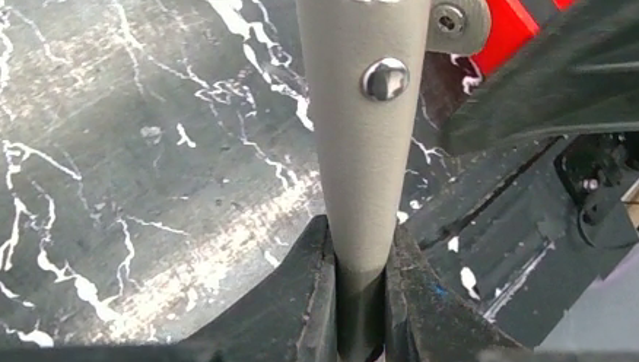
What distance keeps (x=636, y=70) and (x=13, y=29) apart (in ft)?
1.029

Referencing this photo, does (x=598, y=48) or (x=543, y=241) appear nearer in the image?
(x=598, y=48)

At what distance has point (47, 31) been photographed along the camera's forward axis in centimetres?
35.4

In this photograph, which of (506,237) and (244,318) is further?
(506,237)

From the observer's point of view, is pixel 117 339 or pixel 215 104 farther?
pixel 215 104

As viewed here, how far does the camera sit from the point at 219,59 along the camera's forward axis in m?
0.396

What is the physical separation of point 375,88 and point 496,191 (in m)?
0.429

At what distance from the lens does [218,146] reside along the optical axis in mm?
392

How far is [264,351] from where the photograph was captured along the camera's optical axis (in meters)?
0.076

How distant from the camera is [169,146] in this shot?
379 millimetres

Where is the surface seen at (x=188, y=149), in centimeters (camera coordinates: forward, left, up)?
(38.5, 7.7, 1.9)

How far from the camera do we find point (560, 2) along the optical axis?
51.2 cm

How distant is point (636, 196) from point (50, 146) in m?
0.487

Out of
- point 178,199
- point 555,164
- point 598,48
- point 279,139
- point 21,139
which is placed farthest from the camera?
point 555,164

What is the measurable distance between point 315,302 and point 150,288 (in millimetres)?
294

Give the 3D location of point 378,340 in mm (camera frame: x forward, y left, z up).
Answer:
(135, -13, -34)

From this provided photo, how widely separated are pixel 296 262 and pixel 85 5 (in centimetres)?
30.2

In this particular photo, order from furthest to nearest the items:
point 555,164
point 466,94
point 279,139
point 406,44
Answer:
1. point 555,164
2. point 466,94
3. point 279,139
4. point 406,44

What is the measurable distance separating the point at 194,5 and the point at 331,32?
33.2 cm

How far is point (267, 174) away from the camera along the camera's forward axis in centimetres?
40.5

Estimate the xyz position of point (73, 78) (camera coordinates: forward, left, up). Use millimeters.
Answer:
(358, 135, 57)

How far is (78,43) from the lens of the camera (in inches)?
14.18

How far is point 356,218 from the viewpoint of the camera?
10.6 centimetres
